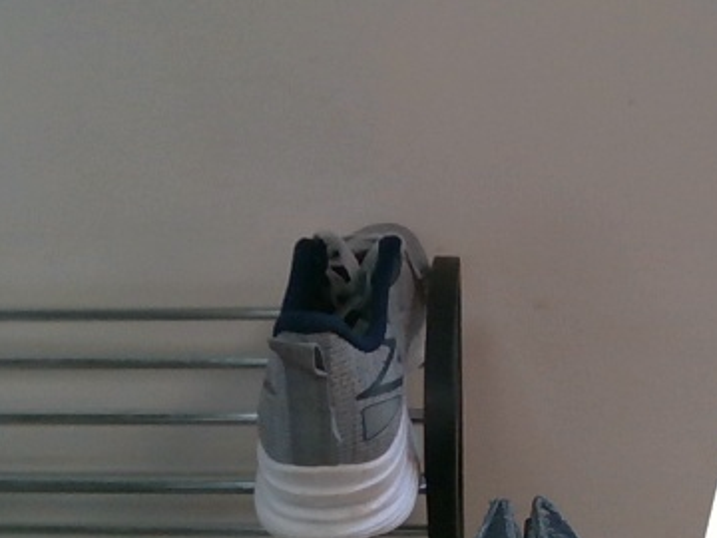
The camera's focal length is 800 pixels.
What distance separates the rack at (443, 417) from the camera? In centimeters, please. 42.6 centimeters
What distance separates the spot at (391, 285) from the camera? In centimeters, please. 40.5 centimeters
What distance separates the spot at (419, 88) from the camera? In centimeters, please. 52.1 centimeters
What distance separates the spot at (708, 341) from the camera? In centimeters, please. 59.3 centimeters
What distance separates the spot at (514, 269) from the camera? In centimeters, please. 57.6 centimeters
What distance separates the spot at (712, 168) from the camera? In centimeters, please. 52.4 centimeters
